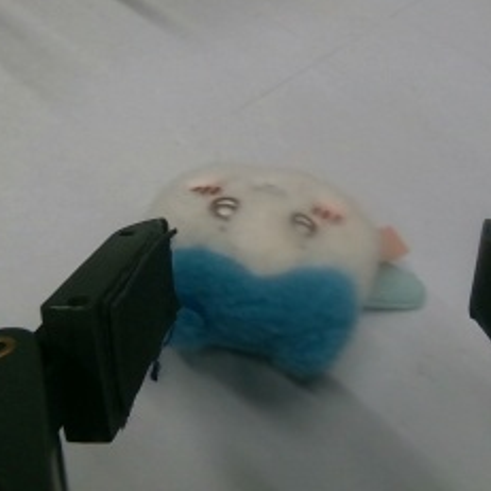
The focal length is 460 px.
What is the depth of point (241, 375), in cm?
12.8
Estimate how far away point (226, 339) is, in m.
0.11
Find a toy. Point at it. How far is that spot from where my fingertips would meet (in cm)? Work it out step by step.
Where the fingertips would meet: pixel (322, 262), depth: about 11.2 cm
Toy: pixel (271, 271), depth: about 11.2 cm
Ahead = object depth - fingertip depth = 11.2 - 11.2 = 0.0 cm
Right of the fingertips: about -1.2 cm
Down from the fingertips: about 0.2 cm
Straight-line distance = sqrt(ahead^2 + right^2 + down^2) = sqrt(0.0^2 + (-1.2)^2 + 0.2^2) = 1.2 cm
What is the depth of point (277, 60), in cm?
21.8
